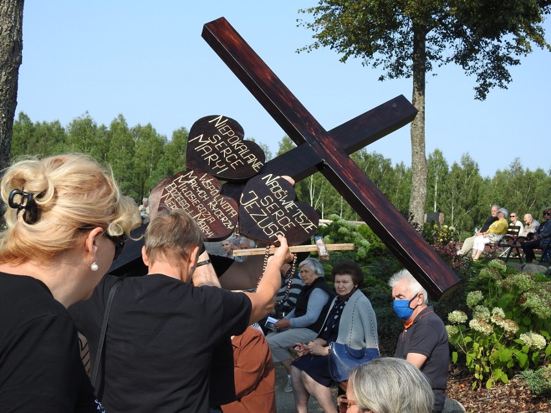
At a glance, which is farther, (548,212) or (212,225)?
(548,212)

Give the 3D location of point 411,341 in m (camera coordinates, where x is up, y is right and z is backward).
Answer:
(-0.85, 0.85, -3.62)

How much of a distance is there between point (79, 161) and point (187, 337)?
2.75 feet

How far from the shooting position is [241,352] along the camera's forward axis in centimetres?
364

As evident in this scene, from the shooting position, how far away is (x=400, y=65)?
13828 mm

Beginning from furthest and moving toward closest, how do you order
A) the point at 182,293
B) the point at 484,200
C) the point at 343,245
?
the point at 484,200
the point at 343,245
the point at 182,293

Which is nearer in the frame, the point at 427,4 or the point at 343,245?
the point at 343,245

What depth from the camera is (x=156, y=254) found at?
2285 mm

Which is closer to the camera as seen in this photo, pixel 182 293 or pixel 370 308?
pixel 182 293

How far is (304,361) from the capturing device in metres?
4.82

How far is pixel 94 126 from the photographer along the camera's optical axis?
43750 mm

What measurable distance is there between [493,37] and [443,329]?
34.5 feet

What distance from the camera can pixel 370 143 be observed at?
3.93 m

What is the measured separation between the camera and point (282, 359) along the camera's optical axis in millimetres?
5754

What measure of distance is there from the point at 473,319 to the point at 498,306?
0.51 m

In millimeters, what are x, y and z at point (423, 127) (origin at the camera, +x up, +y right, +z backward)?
(1701, 3173, -12344)

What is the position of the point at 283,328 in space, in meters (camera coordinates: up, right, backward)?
(-1.23, 0.08, -5.82)

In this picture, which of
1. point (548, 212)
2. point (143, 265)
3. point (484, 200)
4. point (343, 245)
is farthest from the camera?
point (484, 200)

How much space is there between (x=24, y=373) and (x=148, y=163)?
3912cm

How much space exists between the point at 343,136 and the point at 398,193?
39521 mm

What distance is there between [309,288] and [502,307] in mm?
1903

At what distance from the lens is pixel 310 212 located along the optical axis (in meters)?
3.04

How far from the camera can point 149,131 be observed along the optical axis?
42281 millimetres
